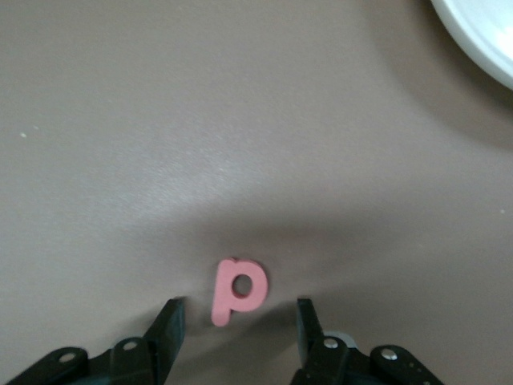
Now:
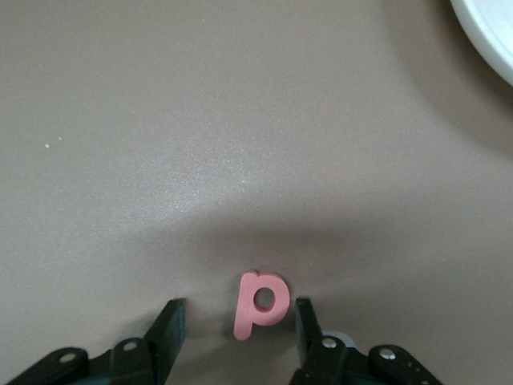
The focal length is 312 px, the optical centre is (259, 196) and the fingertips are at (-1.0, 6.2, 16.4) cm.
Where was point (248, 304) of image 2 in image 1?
[225, 290]
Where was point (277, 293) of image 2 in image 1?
[255, 280]
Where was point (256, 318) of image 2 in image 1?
[234, 305]
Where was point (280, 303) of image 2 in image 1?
[257, 290]
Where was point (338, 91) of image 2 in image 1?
[323, 88]
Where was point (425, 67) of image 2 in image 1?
[411, 66]
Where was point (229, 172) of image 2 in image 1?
[207, 160]
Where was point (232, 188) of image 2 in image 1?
[211, 177]
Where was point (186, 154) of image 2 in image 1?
[164, 143]
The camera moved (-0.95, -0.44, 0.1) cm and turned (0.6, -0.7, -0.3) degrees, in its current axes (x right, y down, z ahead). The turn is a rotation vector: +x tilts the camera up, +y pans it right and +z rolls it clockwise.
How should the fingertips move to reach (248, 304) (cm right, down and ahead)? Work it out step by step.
In image 1: (225, 290)
Lens distortion: small
With the camera's turn undone = (225, 290) rotated by (-0.6, 0.7, 0.3) degrees = (228, 293)
Shift in x = 228 - 248 = -20 px
Pixels from centre = 228 - 259 = -31 px
Depth = (focal length · move right - pixels from centre · move ahead) / shift = (312 · (-0.95) - (-31) · 0.1) / (-20) = (-296.4 - (-3.1)) / (-20) = -293.3 / (-20) = 14.7 cm
Right of the camera = (x - centre x) · depth / focal length = (248 - 259) · 14.7 / 312 = -0.5 cm
Down from the camera = (y - centre y) · depth / focal length = (304 - 196) · 14.7 / 312 = 5.1 cm
From the fingertips = (right, down, depth) - fingertips = (-0.5, 5.1, 14.7) - (-1.0, 6.2, 16.4) = (0.5, -1.1, -1.7) cm
Between the fingers? maybe
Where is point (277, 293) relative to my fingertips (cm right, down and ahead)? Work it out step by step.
In image 1: (255, 280)
Lens distortion: small
With the camera's turn undone = (255, 280) rotated by (-0.6, 0.7, 0.3) degrees = (258, 283)
Shift in x = 258 - 277 = -19 px
Pixels from centre = 258 - 259 = -1 px
Depth = (focal length · move right - pixels from centre · move ahead) / shift = (312 · (-0.95) - (-1) · 0.1) / (-19) = (-296.4 - (-0.1)) / (-19) = -296.3 / (-19) = 15.6 cm
Right of the camera = (x - centre x) · depth / focal length = (277 - 259) · 15.6 / 312 = 0.9 cm
Down from the camera = (y - centre y) · depth / focal length = (293 - 196) · 15.6 / 312 = 4.9 cm
From the fingertips = (right, down, depth) - fingertips = (0.9, 4.9, 15.6) - (-1.0, 6.2, 16.4) = (1.9, -1.3, -0.8) cm
Between the fingers? maybe
